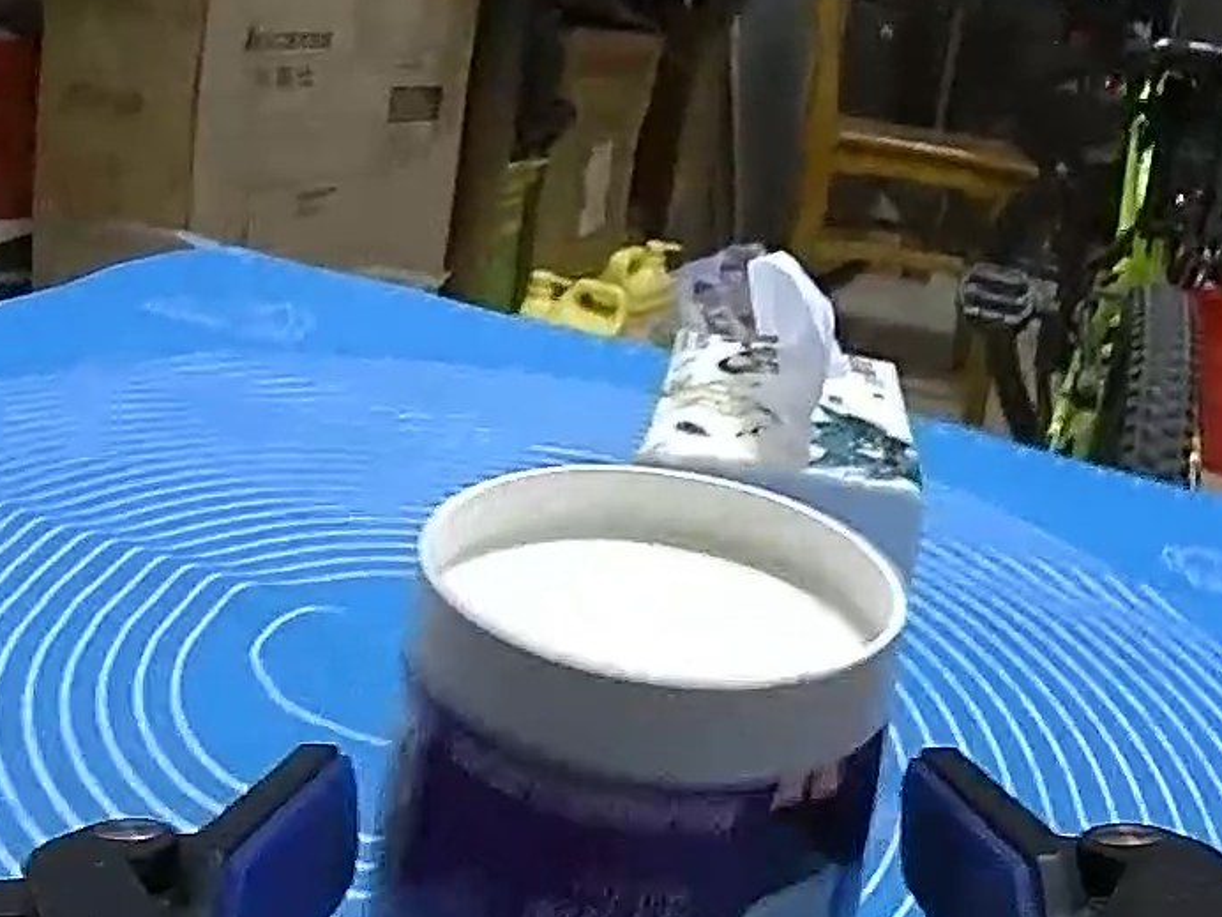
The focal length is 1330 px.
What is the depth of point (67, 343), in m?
0.555
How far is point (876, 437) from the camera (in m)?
0.424
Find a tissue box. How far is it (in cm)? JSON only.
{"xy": [707, 419], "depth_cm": 41.8}
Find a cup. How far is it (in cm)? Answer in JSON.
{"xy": [648, 666], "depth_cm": 13.0}
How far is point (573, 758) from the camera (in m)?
0.131
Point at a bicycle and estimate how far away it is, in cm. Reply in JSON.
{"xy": [1090, 140], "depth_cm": 149.9}
